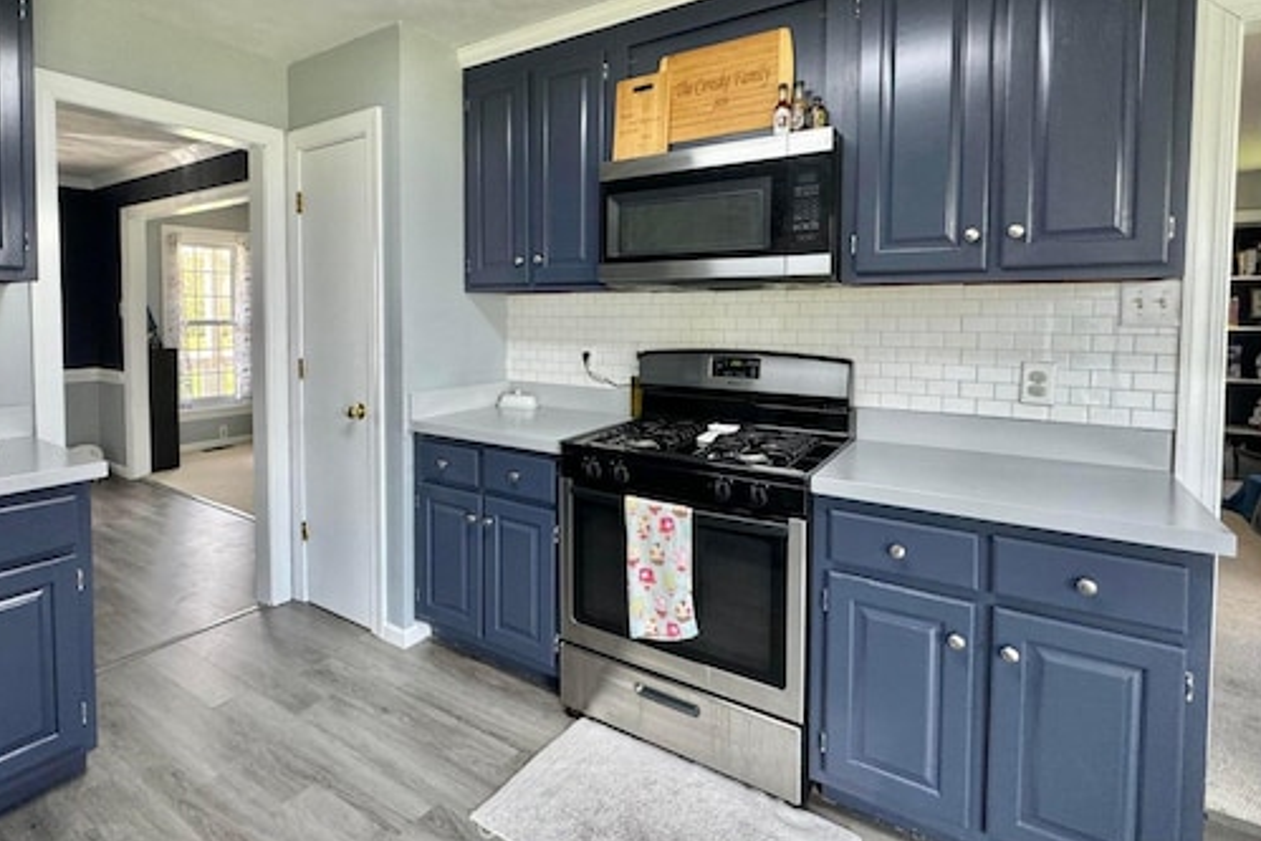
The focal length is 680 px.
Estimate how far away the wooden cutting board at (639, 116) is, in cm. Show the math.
Edge pixels: (641, 75), (639, 158)
Real size ~ 29.1 cm
Size in the image = sqrt((641 - 639)**2 + (158 - 75)**2) = 83 px
Depth = focal length * real size / size in the image = 680 * 29.1 / 83 = 238.4 cm
